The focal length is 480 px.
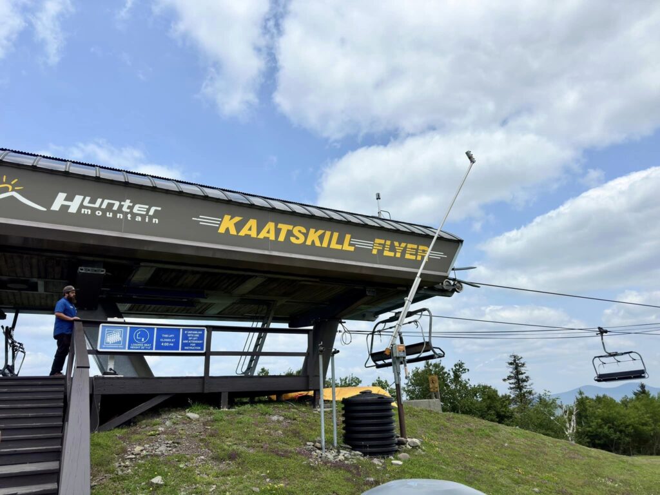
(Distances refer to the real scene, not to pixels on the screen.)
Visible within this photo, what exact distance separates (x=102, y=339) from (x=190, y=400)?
261 cm

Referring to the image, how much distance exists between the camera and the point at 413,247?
1357 cm

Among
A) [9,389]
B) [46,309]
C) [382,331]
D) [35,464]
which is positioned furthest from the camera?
[46,309]

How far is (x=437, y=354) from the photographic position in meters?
11.2

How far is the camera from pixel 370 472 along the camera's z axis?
8578 mm

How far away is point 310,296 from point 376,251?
283 cm

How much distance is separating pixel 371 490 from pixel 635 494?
1150 centimetres

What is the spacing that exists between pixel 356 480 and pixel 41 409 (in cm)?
521

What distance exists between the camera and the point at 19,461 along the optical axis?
20.1 feet

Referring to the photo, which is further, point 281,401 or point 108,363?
point 281,401

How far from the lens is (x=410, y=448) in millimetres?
10656

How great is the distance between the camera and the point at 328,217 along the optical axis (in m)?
12.3

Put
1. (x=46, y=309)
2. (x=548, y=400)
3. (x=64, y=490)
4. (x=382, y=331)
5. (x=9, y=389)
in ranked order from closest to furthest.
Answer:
(x=64, y=490) < (x=9, y=389) < (x=382, y=331) < (x=46, y=309) < (x=548, y=400)

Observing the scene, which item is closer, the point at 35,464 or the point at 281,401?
the point at 35,464

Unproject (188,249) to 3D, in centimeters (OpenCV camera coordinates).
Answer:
(-315, 4, 1062)

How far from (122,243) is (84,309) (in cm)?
310

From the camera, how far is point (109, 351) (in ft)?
33.3

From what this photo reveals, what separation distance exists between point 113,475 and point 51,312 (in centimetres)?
1016

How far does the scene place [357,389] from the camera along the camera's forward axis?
16.6 metres

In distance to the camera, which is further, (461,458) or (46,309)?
(46,309)

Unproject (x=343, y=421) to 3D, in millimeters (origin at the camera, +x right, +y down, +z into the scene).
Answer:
(300, 3762, 10320)

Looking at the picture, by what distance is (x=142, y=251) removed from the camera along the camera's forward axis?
10.3 metres

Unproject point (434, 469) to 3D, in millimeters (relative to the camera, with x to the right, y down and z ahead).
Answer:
(2079, 4408, 9461)
